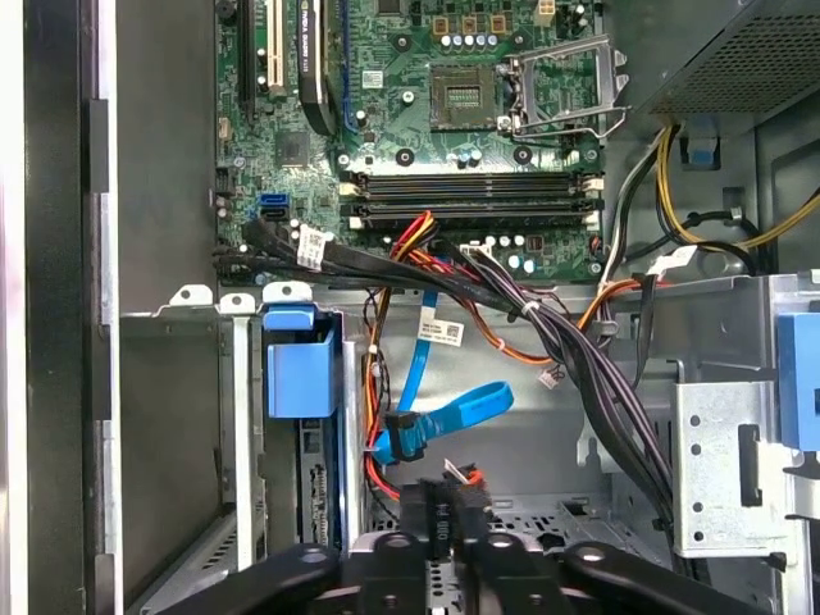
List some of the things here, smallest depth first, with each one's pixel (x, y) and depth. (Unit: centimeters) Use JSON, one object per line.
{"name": "blue plastic drive latch", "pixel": [797, 335], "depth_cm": 16.8}
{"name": "silver metal bracket", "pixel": [805, 479], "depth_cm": 17.3}
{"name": "silver metal bracket", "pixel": [711, 516], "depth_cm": 17.6}
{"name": "silver metal bracket", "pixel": [231, 304], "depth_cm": 18.1}
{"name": "blue plastic drive latch", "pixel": [303, 363], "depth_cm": 18.2}
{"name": "silver metal bracket", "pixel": [287, 291], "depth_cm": 18.2}
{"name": "silver metal bracket", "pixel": [188, 295], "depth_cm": 18.4}
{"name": "black cable bundle", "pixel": [613, 408], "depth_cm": 21.9}
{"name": "blue plastic drive latch", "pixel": [405, 437], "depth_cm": 23.2}
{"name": "black cable bundle", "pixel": [342, 265], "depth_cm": 25.4}
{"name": "yellow cable", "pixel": [810, 206], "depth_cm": 27.5}
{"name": "black RAM slot", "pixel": [373, 217], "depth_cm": 31.4}
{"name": "black RAM slot", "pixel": [519, 186], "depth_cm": 31.6}
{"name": "black RAM slot", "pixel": [247, 60], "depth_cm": 31.8}
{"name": "silver metal bracket", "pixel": [527, 121], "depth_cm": 32.1}
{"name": "green motherboard", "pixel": [419, 94], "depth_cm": 32.7}

